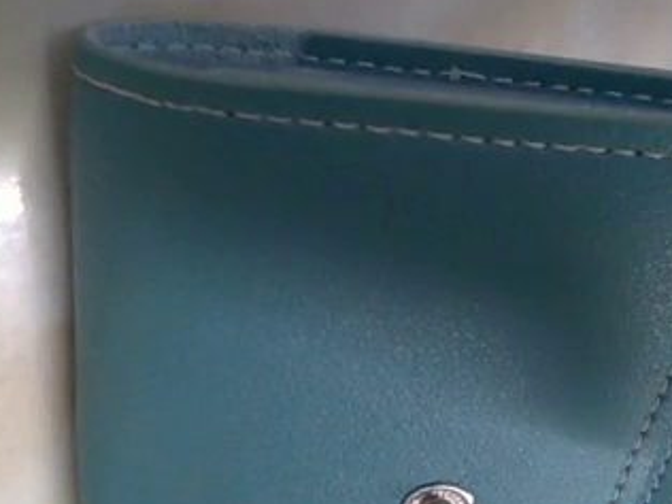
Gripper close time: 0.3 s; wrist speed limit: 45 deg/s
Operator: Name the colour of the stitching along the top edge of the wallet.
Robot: Off-white
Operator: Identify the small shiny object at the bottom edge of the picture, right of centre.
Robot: A metal snap button
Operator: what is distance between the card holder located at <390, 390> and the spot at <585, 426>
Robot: 2.5 cm
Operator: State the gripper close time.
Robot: The gripper close time is 0.3 s.
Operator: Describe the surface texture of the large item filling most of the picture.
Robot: It has a fine, slightly pebbled grain like leather.
